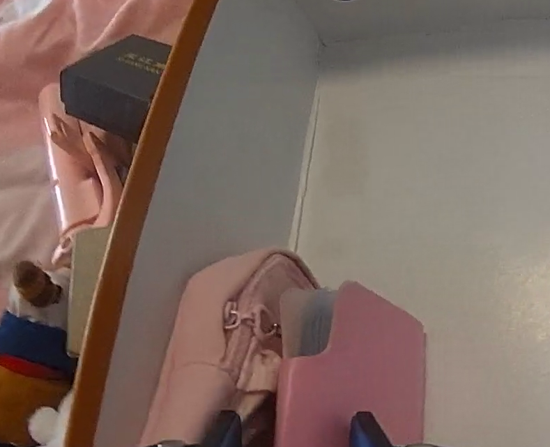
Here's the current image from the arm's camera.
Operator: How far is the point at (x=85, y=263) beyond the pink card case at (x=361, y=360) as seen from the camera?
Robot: Roughly 2.7 inches.
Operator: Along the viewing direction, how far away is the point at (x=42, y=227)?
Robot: Estimated at 12.8 inches.
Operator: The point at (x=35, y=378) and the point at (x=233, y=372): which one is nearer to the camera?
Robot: I'd say the point at (x=233, y=372).
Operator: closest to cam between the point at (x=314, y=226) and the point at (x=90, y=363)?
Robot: The point at (x=90, y=363) is the nearer one.
